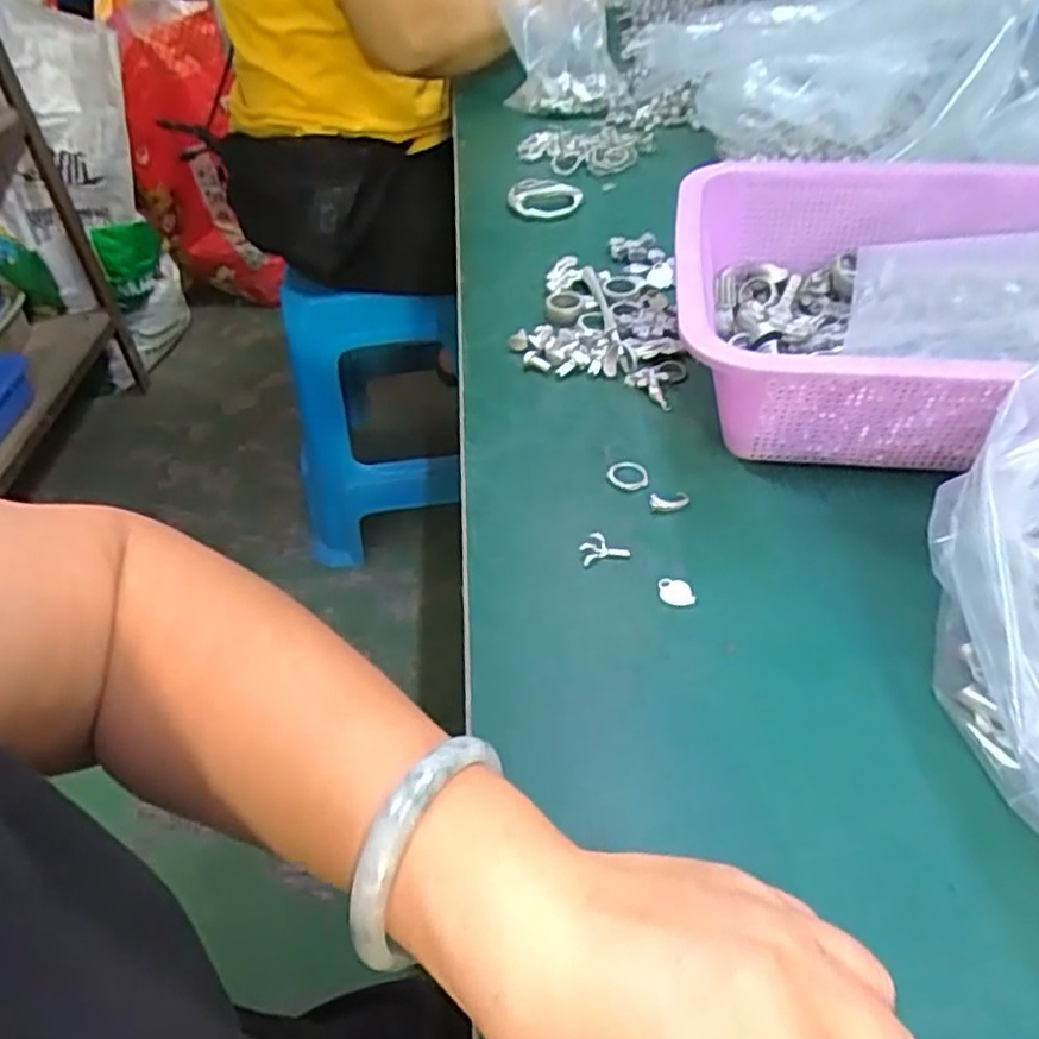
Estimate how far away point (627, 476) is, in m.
0.41
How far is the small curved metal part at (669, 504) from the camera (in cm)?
39.1
